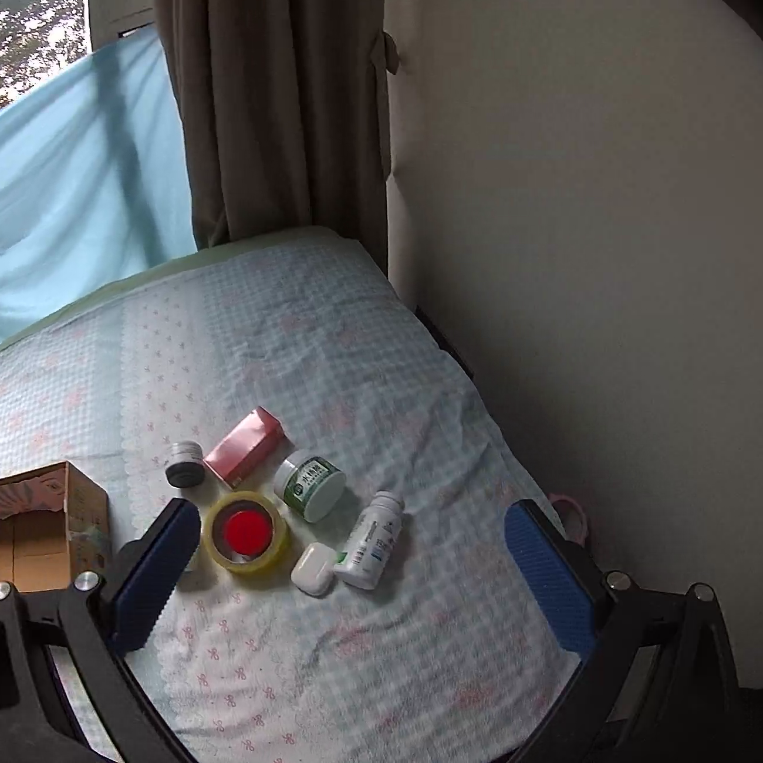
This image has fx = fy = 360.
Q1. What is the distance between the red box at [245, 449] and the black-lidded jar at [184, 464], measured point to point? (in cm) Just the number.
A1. 8.0

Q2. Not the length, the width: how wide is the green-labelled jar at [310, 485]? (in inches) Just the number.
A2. 3.1

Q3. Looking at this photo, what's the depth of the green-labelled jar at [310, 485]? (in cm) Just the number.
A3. 37.3

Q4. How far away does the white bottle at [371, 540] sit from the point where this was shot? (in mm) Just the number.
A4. 352

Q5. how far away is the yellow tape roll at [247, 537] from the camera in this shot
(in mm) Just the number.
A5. 368

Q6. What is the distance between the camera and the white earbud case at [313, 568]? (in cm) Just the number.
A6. 36.5

